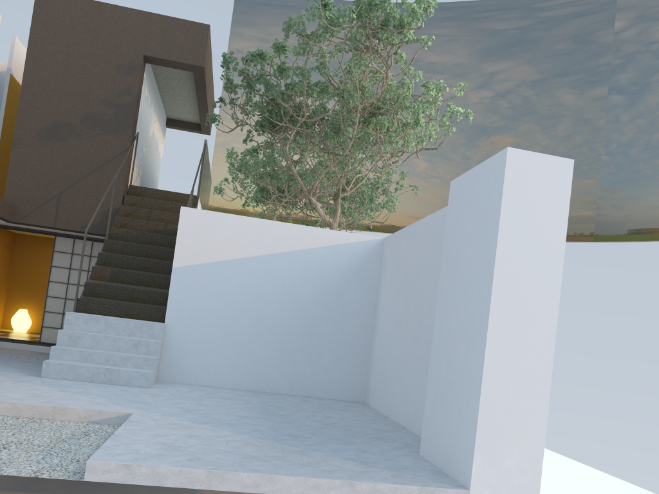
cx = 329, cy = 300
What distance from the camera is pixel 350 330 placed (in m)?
7.63

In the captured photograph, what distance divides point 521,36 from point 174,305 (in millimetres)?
18258

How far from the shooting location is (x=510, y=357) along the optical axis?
12.1 ft

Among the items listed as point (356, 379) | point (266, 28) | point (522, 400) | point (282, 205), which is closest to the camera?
point (522, 400)

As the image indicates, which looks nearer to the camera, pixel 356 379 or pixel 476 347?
pixel 476 347

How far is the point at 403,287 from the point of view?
6.58 meters

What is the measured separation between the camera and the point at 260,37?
22.0m

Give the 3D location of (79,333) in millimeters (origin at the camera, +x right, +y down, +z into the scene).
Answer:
(-2941, 386, 6683)

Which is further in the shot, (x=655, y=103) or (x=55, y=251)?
(x=655, y=103)

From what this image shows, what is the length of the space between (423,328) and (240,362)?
270 cm

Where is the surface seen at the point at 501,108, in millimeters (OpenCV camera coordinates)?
(6108, -6852, 20234)

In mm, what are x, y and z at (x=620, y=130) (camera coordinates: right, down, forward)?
(9226, -5394, 18041)

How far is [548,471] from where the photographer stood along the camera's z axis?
27.3ft

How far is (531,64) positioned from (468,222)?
18.5 m

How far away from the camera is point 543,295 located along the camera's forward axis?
148 inches

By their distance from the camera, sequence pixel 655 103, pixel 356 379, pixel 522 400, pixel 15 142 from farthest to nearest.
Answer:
pixel 655 103, pixel 15 142, pixel 356 379, pixel 522 400

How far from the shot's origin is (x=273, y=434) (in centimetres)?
465

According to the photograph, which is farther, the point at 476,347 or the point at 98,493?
the point at 98,493

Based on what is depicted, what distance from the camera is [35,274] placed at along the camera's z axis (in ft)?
39.9

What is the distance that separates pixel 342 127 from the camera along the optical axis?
9070mm

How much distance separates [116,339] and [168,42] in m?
5.45

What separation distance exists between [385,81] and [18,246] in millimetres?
8718

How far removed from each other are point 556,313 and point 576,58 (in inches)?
738
